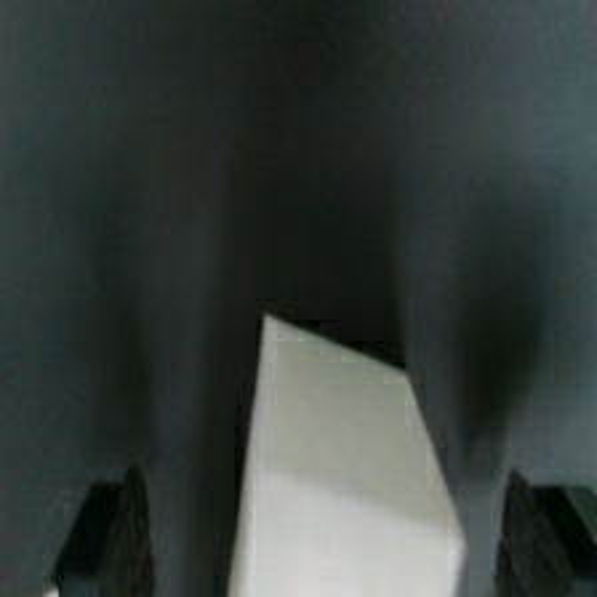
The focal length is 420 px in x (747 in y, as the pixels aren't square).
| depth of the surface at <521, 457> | 9.6 centimetres |
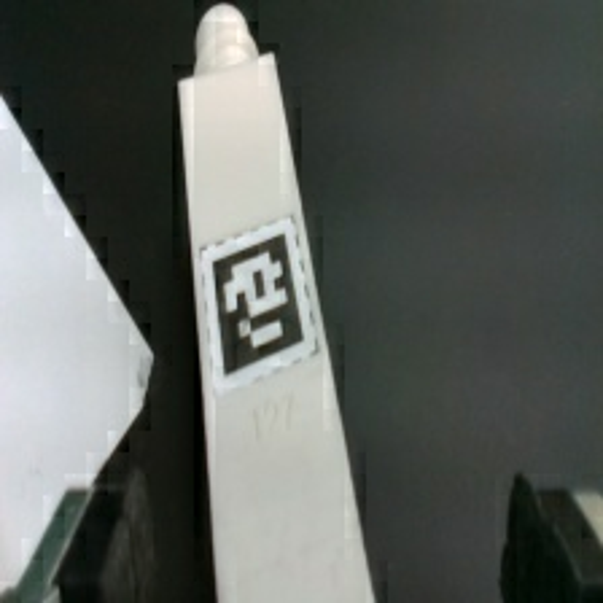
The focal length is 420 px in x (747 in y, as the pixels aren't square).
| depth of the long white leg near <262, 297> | 10.8 centimetres |
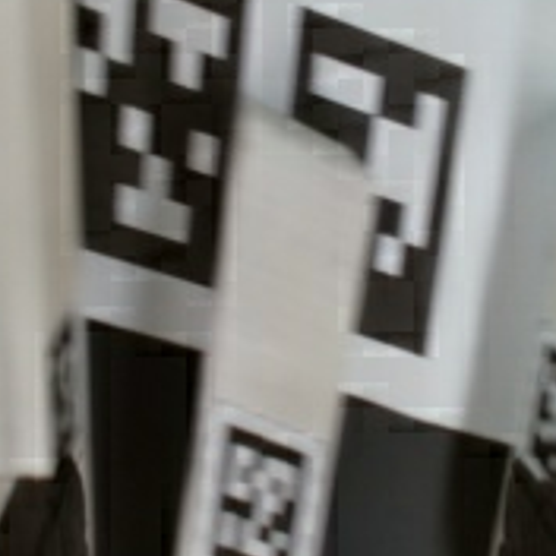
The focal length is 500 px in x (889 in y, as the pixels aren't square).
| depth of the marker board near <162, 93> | 13.4 centimetres |
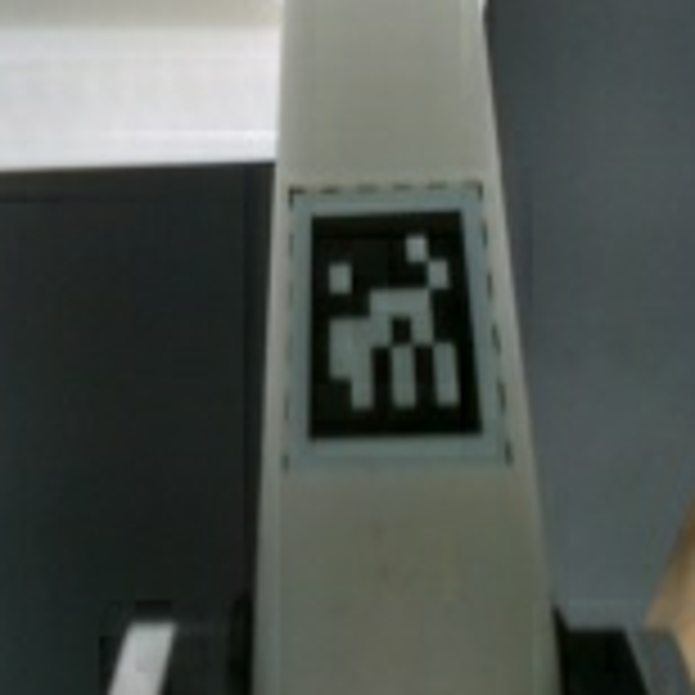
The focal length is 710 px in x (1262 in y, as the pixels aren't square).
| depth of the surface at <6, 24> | 19.2 centimetres |
